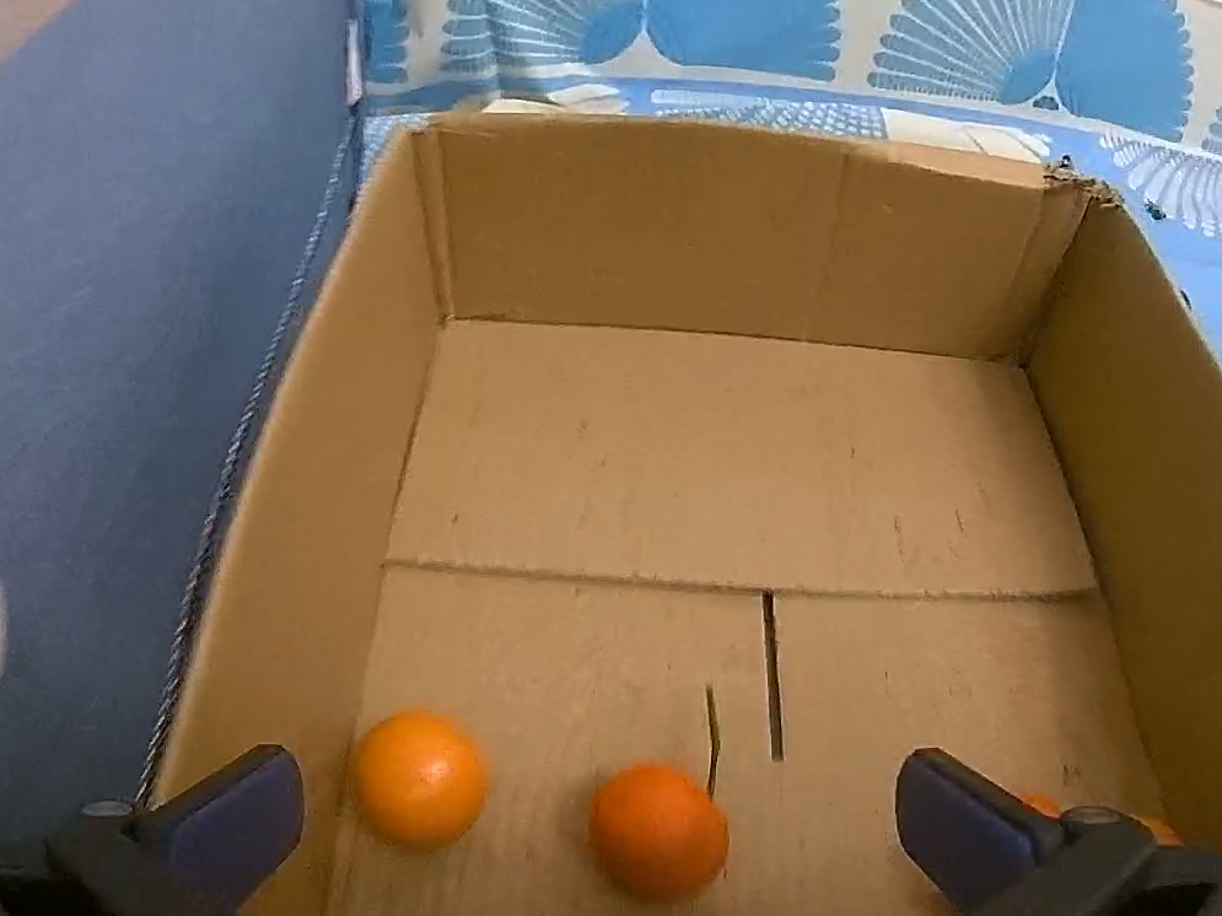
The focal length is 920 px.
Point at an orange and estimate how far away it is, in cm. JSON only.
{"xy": [661, 836], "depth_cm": 22.9}
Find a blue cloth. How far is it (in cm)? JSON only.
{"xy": [74, 287], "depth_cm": 25.2}
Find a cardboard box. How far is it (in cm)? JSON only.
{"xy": [886, 453], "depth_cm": 35.5}
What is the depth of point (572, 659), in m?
0.30
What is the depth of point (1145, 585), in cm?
28.6
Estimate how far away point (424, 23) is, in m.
0.51
